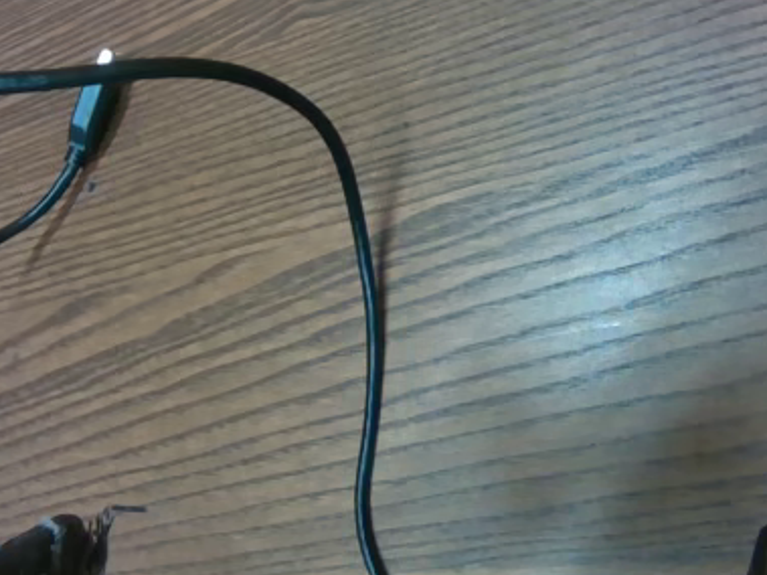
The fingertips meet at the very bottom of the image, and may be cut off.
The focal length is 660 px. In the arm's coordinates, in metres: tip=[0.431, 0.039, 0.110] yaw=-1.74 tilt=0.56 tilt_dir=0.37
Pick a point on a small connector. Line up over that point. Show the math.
Small connector: at (81, 154)
Spot straight below the gripper: (548, 441)
Gap right in the image ≈ -0.189 m
Gap up in the image ≈ 0.107 m
Image right, in the arm's axes = (cos(yaw), sin(yaw)) = (cos(-1.74), sin(-1.74)) = (-0.168, -0.986)
Image up, in the arm's axes = (-sin(yaw), cos(yaw)) = (0.986, -0.168)
Move = gap right × image right + gap up × image up = -0.189 × (-0.168, -0.986) + 0.107 × (0.986, -0.168) = (0.137, 0.168) m
New position = tip + move = (0.431, 0.039) + (0.137, 0.168) = (0.568, 0.207) m
Distance to move = √(0.137² + 0.168²) = 0.217 m
Lined up before moving (within 0.02 m)? 0.217 ≥ 0.02, so no
